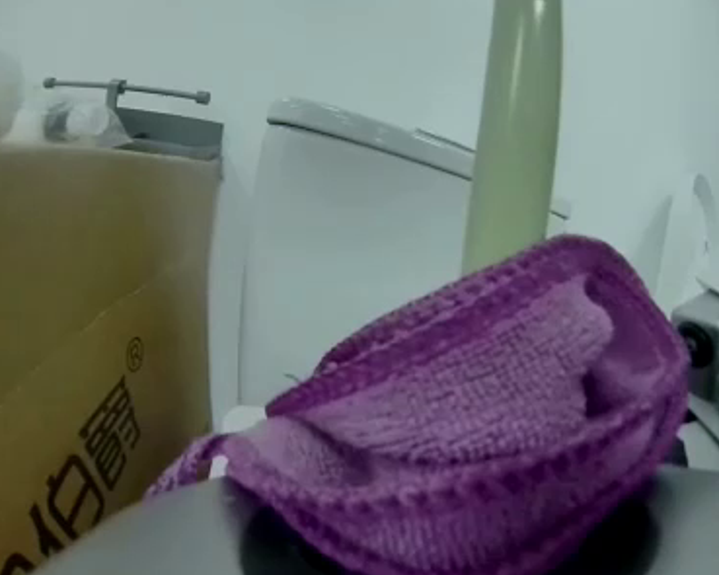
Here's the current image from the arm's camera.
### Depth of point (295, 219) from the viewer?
approximately 0.273 m

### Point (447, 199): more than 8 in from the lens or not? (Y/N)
Y

